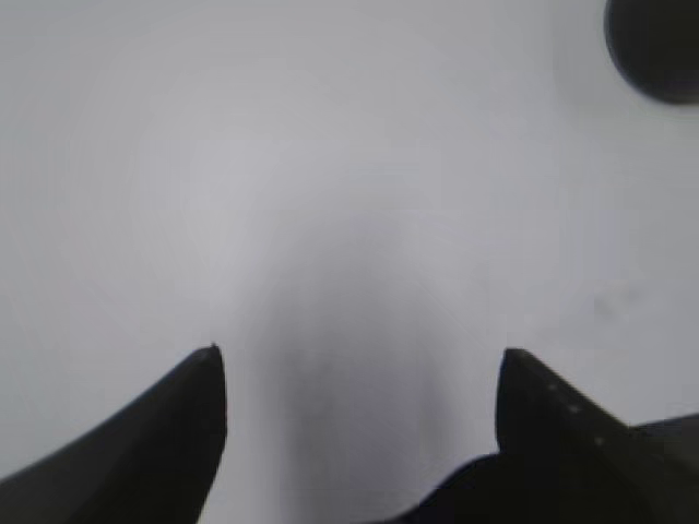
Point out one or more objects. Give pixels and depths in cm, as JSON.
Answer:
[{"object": "mug", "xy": [655, 45], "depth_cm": 29.5}]

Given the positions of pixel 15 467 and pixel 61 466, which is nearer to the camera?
pixel 61 466

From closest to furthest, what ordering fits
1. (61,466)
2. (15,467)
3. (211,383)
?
(61,466) < (211,383) < (15,467)

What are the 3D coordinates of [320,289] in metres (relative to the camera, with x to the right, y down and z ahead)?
(-0.018, 0.024, 0.299)

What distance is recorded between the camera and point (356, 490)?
298 mm

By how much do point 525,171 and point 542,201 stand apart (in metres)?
0.019

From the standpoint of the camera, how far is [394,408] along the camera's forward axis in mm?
300

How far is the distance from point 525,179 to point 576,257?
2.09 inches

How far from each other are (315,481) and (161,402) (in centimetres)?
22.9

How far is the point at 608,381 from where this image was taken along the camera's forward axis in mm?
309

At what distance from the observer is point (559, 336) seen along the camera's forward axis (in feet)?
1.010

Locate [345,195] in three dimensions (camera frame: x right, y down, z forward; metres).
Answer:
(-0.004, -0.029, 0.302)

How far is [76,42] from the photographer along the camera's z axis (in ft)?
0.958

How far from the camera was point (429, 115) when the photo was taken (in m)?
0.306

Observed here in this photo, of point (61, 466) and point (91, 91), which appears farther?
point (91, 91)

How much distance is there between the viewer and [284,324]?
0.974ft

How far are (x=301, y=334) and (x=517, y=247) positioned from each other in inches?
5.21

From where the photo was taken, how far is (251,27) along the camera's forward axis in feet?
0.983
